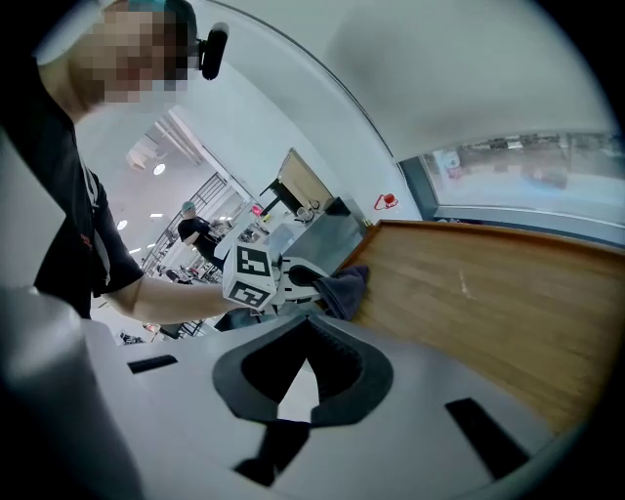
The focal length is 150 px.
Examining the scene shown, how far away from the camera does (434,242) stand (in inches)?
9.97

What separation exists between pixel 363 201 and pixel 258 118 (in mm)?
470

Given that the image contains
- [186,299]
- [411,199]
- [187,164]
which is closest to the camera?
[186,299]

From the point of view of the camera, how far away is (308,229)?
39.2 cm

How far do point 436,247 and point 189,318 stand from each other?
0.490 meters

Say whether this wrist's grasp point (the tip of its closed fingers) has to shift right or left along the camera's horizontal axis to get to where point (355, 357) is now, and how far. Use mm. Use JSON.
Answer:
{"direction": "right", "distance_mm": 29}

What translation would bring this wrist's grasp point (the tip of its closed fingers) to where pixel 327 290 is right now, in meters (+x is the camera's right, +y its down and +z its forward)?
(0.037, 0.029, 0.159)

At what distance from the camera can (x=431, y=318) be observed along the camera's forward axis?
17.2 cm

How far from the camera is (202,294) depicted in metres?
0.220

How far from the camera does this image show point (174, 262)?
154.63 inches

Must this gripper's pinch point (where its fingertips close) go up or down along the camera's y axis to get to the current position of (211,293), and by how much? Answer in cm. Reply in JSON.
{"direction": "down", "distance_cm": 3.2}

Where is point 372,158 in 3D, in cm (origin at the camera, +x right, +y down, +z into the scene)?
(20.1, -28.8, 42.3)

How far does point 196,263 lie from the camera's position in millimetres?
4264

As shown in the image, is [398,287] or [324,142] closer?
[398,287]

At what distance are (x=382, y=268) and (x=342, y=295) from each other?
0.116 m

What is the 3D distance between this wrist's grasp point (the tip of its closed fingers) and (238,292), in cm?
13.3

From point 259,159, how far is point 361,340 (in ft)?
3.108

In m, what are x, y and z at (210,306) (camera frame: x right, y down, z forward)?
(-0.179, 0.107, 0.221)

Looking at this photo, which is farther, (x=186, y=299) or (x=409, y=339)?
(x=186, y=299)

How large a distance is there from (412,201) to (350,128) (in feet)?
1.226

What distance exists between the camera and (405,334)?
0.182 meters

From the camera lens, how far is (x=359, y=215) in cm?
44.2

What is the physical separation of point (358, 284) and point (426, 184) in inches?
22.03

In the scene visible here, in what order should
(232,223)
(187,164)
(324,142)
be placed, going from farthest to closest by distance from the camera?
1. (187,164)
2. (232,223)
3. (324,142)

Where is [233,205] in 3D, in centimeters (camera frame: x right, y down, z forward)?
(-347.0, -181.7, 604.1)

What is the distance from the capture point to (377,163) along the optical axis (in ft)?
1.419

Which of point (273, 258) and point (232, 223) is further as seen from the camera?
point (232, 223)
